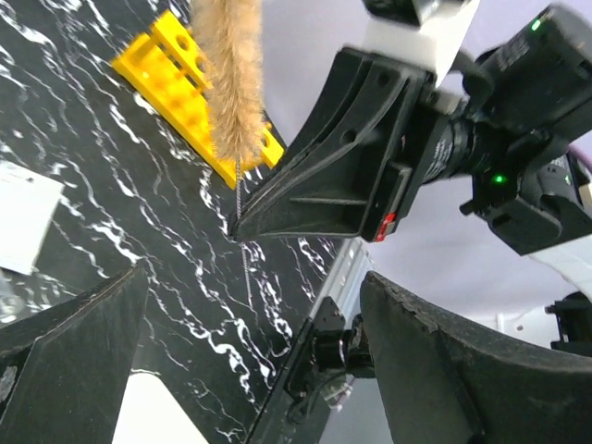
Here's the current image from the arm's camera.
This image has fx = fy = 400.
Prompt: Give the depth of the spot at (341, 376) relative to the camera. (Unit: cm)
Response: Its depth is about 66.1 cm.

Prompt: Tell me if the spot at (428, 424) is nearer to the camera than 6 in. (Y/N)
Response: Y

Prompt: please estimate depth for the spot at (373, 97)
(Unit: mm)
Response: Around 212 mm.

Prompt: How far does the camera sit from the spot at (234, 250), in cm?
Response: Roughly 57.4 cm.

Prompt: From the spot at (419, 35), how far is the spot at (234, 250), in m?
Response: Just about 0.414 m.

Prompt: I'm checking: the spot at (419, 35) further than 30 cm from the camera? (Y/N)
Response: N

